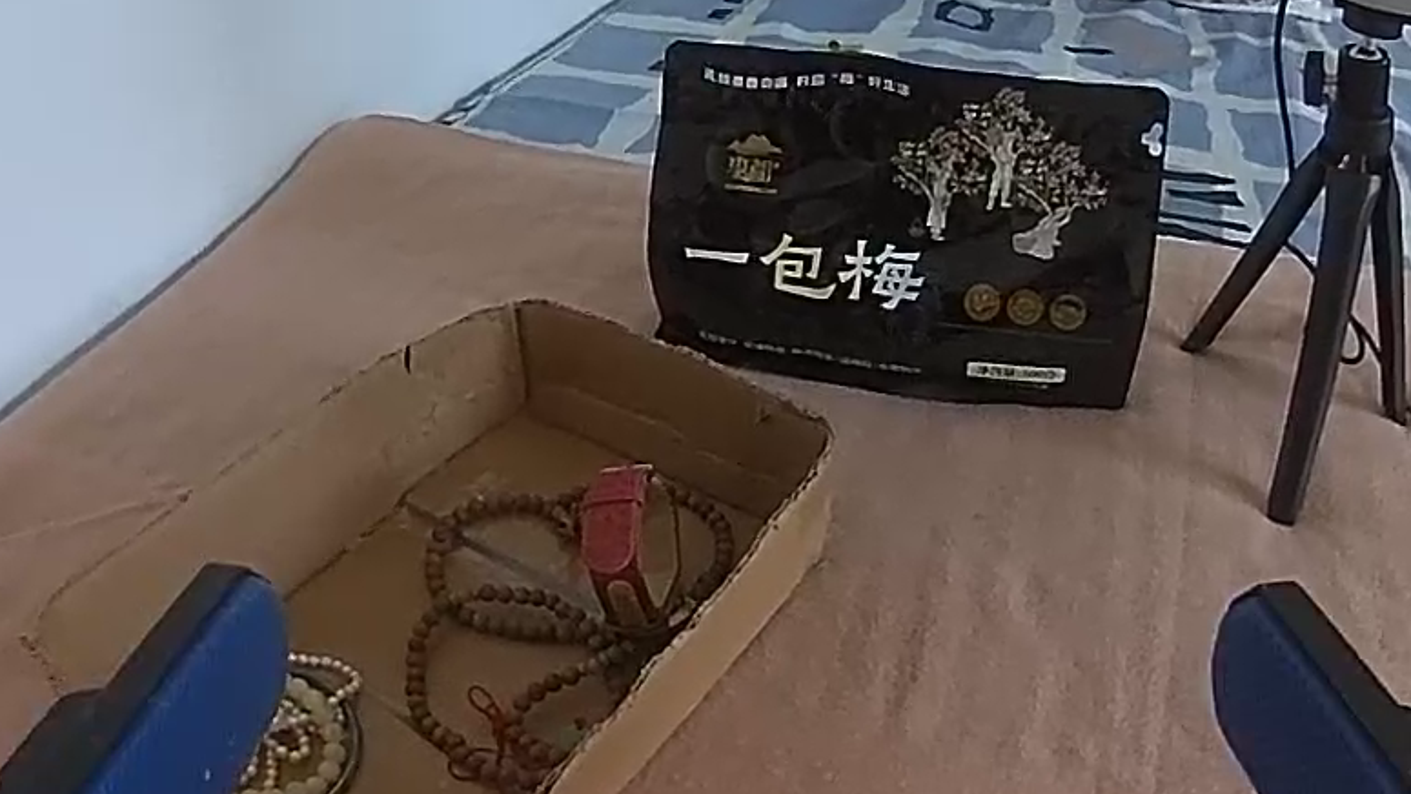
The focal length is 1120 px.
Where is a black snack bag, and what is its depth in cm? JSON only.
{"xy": [905, 243], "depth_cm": 51.3}
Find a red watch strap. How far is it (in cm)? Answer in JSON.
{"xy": [618, 538], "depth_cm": 35.5}
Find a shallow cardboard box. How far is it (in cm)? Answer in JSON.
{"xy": [647, 722], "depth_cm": 32.4}
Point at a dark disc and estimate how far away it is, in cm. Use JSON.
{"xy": [304, 743], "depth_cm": 33.0}
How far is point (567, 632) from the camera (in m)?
0.383
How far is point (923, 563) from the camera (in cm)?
42.9
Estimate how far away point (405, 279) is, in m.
0.605
